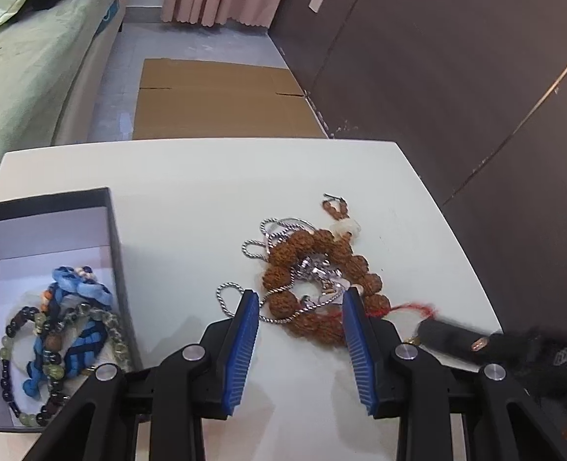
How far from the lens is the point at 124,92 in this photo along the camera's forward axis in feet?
3.015

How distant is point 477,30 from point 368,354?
2.583 ft

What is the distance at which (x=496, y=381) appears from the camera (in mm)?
61

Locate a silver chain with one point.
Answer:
(230, 292)

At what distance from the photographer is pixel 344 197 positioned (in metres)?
0.285

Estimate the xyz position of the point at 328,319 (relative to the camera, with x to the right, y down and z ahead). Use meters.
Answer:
(0.030, 0.060, 0.196)

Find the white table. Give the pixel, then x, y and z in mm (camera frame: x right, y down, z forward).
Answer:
(184,196), at (-79, -26, 229)

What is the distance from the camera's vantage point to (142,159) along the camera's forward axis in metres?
0.234

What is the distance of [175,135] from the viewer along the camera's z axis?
880mm

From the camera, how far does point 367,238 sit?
26.5cm

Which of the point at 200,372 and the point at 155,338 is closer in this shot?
the point at 200,372

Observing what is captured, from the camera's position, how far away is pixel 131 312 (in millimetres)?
170

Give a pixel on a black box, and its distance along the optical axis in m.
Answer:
(115, 245), 0.143 m

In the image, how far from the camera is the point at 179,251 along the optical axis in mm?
204

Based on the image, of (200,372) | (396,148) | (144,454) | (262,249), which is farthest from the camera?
(396,148)

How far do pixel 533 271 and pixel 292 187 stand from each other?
56.8cm

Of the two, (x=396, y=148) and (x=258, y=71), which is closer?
(x=396, y=148)

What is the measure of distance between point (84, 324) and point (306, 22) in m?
1.440

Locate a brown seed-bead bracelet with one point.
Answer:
[327,270]

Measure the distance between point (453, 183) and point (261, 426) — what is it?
697 millimetres

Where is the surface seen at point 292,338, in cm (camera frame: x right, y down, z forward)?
(0.6, 7.4, 19.7)
